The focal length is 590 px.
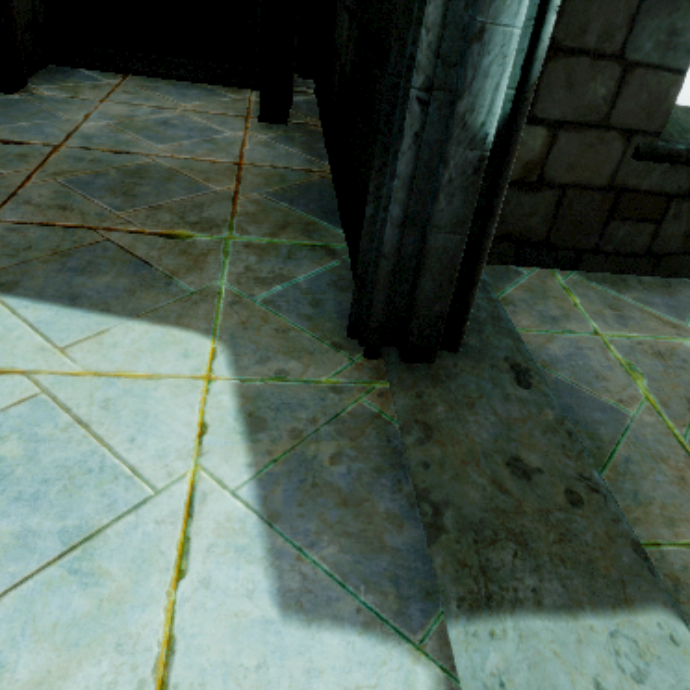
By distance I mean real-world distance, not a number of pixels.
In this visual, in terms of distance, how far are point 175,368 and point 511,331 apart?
1502mm

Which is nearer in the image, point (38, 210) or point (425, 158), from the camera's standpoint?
point (425, 158)

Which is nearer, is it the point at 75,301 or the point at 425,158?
the point at 425,158

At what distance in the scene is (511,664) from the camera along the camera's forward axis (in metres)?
1.50

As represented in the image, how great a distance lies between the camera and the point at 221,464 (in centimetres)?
197

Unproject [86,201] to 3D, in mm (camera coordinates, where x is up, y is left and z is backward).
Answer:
(830, 1475, -3412)

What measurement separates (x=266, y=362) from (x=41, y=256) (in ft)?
4.27

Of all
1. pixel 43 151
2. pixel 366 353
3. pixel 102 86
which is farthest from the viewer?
pixel 102 86

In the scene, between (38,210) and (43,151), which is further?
(43,151)

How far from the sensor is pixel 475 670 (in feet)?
4.85

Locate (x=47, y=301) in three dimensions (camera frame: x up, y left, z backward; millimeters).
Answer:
(193, 1267, -2581)

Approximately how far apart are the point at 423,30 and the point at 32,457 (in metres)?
1.80

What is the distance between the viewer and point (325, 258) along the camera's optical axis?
127 inches

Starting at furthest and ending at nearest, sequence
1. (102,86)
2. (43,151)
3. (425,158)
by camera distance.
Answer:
(102,86) → (43,151) → (425,158)

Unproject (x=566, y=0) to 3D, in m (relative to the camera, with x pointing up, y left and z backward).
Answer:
(1.60, -1.03, -2.62)

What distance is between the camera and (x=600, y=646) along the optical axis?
1.56 m

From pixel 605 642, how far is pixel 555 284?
214 cm

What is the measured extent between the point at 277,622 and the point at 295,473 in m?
0.50

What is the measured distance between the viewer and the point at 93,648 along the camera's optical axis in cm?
148

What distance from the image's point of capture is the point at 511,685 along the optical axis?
1460 millimetres

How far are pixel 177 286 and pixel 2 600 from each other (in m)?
1.55

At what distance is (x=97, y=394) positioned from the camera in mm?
2166

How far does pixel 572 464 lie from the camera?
2.09 meters
